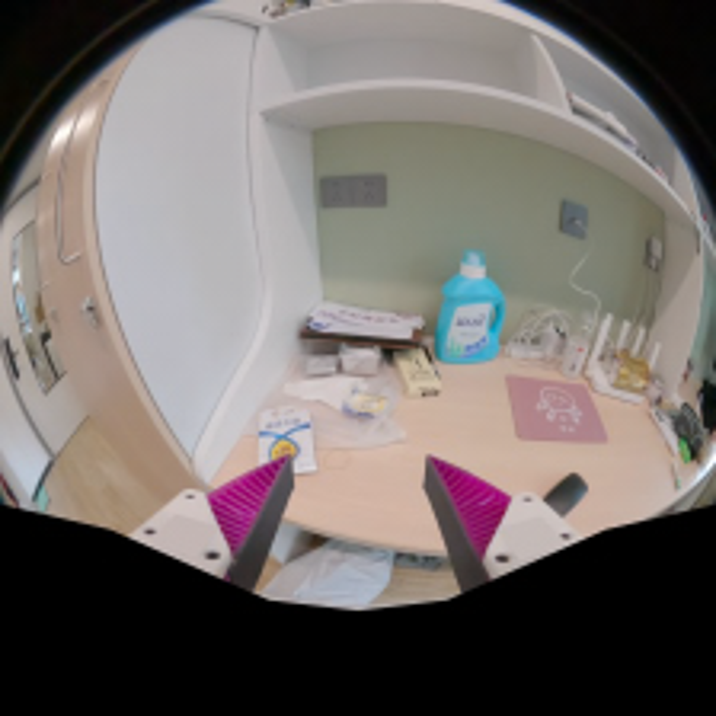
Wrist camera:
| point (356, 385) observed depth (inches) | 22.9 |
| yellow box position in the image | (420, 375) |
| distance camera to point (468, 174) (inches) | 21.1 |
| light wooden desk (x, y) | (433, 439) |
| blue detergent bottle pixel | (474, 311) |
